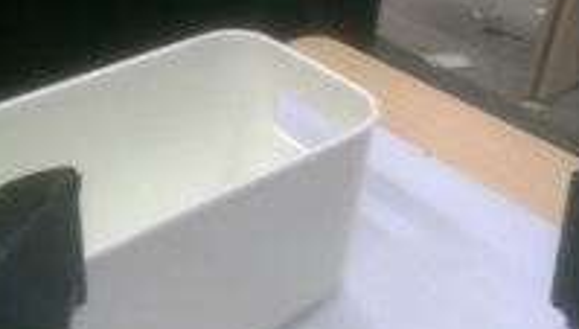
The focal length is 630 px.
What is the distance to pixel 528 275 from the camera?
0.304 meters

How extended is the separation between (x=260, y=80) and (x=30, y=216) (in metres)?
0.238

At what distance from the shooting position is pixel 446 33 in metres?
2.144

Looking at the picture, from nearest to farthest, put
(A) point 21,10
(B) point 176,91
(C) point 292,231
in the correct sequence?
(C) point 292,231, (B) point 176,91, (A) point 21,10

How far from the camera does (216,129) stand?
12.41 inches

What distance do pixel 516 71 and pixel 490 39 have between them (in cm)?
22.6

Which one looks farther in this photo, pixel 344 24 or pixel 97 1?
pixel 344 24

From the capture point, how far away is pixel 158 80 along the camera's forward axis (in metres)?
0.276

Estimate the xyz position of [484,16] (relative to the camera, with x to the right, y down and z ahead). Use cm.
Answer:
(66.4, -50.9, 219.2)

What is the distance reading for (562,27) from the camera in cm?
164.7

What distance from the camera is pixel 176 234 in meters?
0.191

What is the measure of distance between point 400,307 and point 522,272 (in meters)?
0.066

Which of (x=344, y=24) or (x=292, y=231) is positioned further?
(x=344, y=24)

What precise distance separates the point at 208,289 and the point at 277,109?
0.111 metres

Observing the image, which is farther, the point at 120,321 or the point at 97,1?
the point at 97,1

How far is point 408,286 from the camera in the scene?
295mm

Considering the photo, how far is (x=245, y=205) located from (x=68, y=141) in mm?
97

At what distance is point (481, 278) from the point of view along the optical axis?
302 millimetres

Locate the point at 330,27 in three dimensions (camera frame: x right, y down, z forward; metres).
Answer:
(0.090, -0.310, 1.436)

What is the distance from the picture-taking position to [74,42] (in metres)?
1.064

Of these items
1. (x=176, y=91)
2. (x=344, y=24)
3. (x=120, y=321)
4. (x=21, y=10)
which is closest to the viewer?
(x=120, y=321)

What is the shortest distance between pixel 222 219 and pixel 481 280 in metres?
0.153

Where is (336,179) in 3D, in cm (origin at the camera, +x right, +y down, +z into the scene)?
(1.7, 0.5, 23.4)
